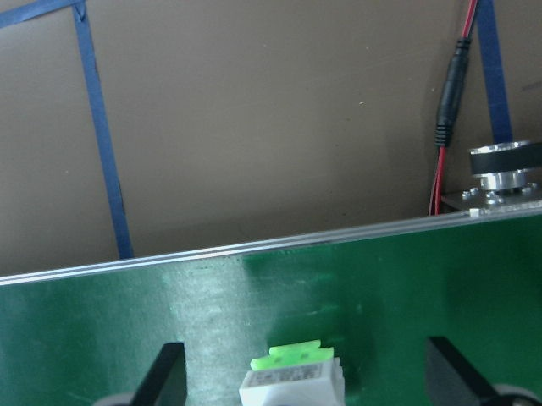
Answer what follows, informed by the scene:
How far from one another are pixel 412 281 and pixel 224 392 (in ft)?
0.349

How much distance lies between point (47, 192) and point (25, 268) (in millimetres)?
60

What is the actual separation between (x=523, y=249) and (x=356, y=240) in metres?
0.068

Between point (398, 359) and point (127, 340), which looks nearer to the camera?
point (398, 359)

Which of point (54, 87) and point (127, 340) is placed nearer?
point (127, 340)

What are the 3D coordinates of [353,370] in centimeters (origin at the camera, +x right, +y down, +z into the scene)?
(3.7, 7.8, 18.2)

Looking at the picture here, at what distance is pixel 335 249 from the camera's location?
0.177m

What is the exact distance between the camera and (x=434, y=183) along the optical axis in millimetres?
227

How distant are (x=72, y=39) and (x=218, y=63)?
104mm

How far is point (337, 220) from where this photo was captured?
0.242 metres

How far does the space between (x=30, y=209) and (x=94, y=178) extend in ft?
0.184

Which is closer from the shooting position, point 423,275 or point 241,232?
point 423,275

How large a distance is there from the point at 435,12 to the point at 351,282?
0.160 m

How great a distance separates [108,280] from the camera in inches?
7.88

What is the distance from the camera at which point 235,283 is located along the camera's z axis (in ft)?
0.616

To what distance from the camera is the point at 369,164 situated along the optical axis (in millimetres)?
235

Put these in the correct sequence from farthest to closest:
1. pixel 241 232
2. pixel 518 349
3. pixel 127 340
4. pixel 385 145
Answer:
pixel 241 232 → pixel 385 145 → pixel 127 340 → pixel 518 349

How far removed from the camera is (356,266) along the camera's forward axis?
0.177 metres

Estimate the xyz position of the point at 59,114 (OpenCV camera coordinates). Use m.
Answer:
(-0.147, -0.060, 0.268)

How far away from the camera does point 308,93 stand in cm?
23.7

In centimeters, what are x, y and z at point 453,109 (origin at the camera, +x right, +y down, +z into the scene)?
(10.0, -5.2, 21.7)

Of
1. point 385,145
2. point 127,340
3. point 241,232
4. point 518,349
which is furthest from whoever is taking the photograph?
point 241,232

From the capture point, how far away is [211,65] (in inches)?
9.70
